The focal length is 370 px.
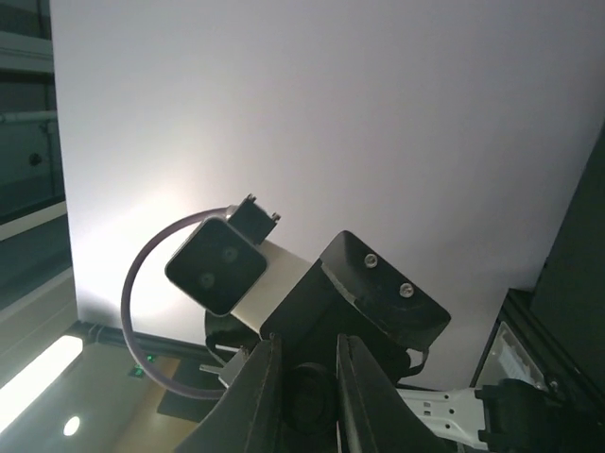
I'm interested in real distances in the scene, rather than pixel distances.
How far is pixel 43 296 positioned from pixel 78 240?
160.7 cm

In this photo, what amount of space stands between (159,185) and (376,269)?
67.3cm

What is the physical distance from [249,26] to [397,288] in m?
0.607

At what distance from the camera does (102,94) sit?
2.326 ft

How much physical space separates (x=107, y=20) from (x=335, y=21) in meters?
0.410

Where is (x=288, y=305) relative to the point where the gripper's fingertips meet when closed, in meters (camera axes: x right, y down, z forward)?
(-0.008, 0.006, 0.093)

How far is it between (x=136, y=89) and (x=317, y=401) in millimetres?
751

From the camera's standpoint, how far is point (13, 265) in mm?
2484

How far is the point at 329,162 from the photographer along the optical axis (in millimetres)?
696

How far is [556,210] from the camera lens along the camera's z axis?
2.202 ft

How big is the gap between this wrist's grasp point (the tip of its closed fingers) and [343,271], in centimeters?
7.0

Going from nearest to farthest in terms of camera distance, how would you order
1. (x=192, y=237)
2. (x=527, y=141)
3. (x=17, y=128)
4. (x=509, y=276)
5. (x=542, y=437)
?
(x=192, y=237), (x=542, y=437), (x=527, y=141), (x=509, y=276), (x=17, y=128)

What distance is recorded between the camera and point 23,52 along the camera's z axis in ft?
8.246

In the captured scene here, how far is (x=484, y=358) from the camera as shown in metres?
0.781

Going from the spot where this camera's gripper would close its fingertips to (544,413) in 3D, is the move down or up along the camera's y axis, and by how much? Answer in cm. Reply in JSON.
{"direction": "down", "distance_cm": 18.7}

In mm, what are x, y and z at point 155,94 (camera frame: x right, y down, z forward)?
(-270, -251, 695)

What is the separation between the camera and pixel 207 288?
0.646ft

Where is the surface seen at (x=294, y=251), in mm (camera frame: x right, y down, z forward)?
(-9, 49, 769)

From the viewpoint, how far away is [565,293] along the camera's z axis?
0.571 metres

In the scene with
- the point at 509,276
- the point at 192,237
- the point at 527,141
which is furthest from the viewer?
the point at 509,276

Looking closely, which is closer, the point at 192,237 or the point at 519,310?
the point at 192,237

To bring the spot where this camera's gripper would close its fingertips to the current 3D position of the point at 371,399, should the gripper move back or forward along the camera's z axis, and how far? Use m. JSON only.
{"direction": "back", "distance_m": 0.035}

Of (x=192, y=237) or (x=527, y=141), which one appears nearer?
(x=192, y=237)

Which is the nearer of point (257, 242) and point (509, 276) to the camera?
point (257, 242)

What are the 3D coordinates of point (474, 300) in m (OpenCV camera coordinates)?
(0.361, 0.150, 0.757)

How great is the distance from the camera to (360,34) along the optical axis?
0.616 m

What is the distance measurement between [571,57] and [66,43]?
881 mm
